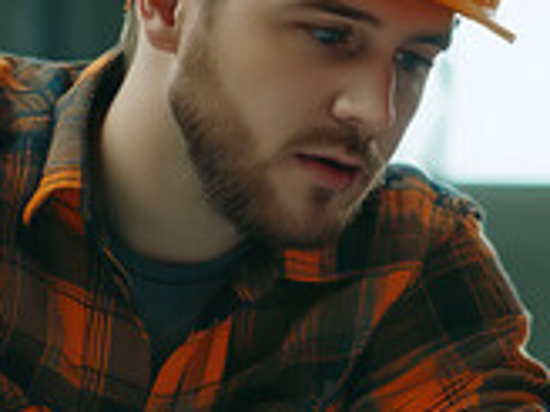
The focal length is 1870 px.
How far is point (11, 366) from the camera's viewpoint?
1851 mm

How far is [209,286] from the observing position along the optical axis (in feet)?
6.33

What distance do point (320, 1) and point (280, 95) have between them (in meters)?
0.10

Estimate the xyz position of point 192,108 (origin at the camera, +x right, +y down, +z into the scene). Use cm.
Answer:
(-8, -10, 188)

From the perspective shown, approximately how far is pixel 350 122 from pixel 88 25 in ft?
26.8

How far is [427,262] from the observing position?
1977 millimetres

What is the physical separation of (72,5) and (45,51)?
32.7 inches

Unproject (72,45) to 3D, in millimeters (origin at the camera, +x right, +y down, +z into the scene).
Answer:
(-918, -742, 8892)

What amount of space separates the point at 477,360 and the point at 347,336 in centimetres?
14

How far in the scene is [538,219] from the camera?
1025cm

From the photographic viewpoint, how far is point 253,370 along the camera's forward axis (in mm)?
1888

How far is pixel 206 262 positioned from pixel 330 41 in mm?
280

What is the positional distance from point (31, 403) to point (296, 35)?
0.44 m

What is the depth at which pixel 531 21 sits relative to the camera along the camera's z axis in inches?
407

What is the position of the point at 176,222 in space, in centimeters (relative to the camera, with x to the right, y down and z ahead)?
(-10, 2, 192)

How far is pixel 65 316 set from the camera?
186 cm

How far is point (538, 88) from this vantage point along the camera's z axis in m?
10.1

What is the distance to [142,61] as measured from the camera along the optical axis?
1.99m
